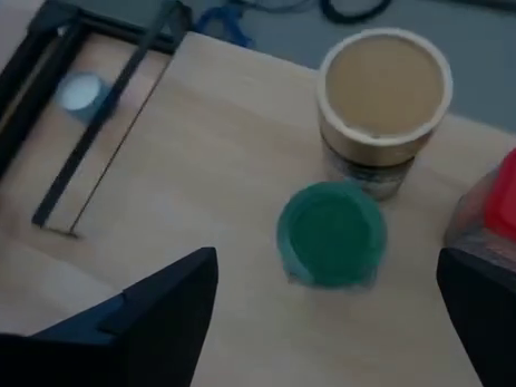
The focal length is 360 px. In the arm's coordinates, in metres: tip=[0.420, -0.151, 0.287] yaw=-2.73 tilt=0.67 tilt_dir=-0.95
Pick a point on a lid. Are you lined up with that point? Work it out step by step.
Lid: at (330, 225)
Spot straight below the gripper: (333, 273)
Error right in the image ≈ -0.001 m
Error up in the image ≈ 0.019 m
Image right, in the arm's axes = (cos(yaw), sin(yaw)) = (cos(-2.73), sin(-2.73)) = (-0.916, -0.400)
Image up, in the arm's axes = (-sin(yaw), cos(yaw)) = (0.400, -0.916)
Move = error right · image right + error up · image up = -0.001 · (-0.916, -0.400) + 0.019 · (0.400, -0.916) = (0.009, -0.017) m
Goal = tip + move = (0.420, -0.151) + (0.009, -0.017) = (0.429, -0.168) m
Length of the move = √(0.009² + (-0.017)²) = 0.019 m
Lined up (within 0.02 m)? 0.019 < 0.02, so yes
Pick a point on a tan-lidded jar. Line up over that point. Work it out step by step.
Tan-lidded jar: at (385, 86)
Spot straight below the gripper: (333, 273)
Error right in the image ≈ 0.025 m
Error up in the image ≈ 0.080 m
Image right, in the arm's axes = (cos(yaw), sin(yaw)) = (cos(-2.73), sin(-2.73)) = (-0.916, -0.400)
Image up, in the arm's axes = (-sin(yaw), cos(yaw)) = (0.400, -0.916)
Move = error right · image right + error up · image up = 0.025 · (-0.916, -0.400) + 0.080 · (0.400, -0.916) = (0.009, -0.083) m
Goal = tip + move = (0.420, -0.151) + (0.009, -0.083) = (0.429, -0.234) m
Length of the move = √(0.009² + (-0.083)²) = 0.083 m
Already lined up (within 0.02 m)? 0.083 ≥ 0.02, so no
